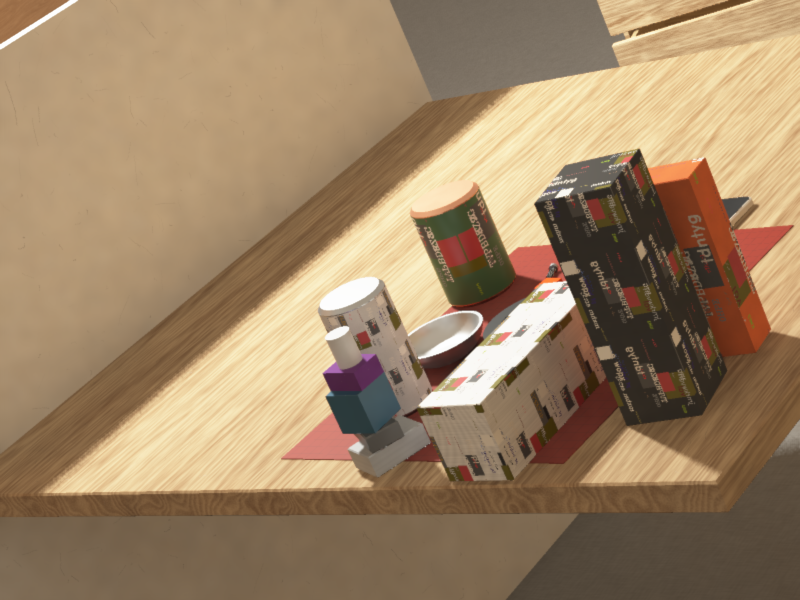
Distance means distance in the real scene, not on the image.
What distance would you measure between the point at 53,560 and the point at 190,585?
8.12 inches

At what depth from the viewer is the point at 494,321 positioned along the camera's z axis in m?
1.96

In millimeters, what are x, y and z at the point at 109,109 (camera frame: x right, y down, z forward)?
(-336, -220, 2409)

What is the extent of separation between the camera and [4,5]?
18.642ft

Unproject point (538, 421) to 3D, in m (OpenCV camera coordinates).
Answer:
(0.115, 0.101, 1.730)

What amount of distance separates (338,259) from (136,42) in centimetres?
35.6

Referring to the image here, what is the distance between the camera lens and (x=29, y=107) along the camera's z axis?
91.43 inches

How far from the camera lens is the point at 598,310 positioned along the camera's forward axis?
65.44 inches

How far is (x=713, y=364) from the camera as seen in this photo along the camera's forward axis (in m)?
1.70

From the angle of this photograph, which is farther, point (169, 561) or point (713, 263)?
point (169, 561)

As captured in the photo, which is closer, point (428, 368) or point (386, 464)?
point (386, 464)

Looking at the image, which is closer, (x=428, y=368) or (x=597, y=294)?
(x=597, y=294)

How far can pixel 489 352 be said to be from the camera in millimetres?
1762

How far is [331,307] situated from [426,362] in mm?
127

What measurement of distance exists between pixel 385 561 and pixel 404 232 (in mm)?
528

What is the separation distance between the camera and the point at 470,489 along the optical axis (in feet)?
5.67

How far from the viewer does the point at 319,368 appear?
2.10m
